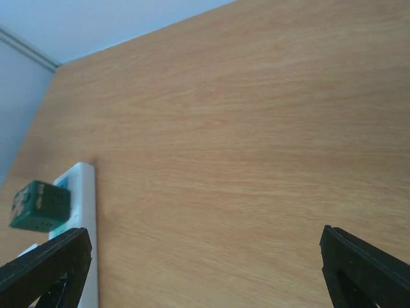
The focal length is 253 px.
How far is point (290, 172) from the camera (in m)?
0.254
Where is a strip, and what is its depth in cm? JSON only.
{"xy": [83, 192], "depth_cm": 39.3}
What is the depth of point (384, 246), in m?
0.193
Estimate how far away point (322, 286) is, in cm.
20.5
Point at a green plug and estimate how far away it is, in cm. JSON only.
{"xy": [39, 205], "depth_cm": 34.6}
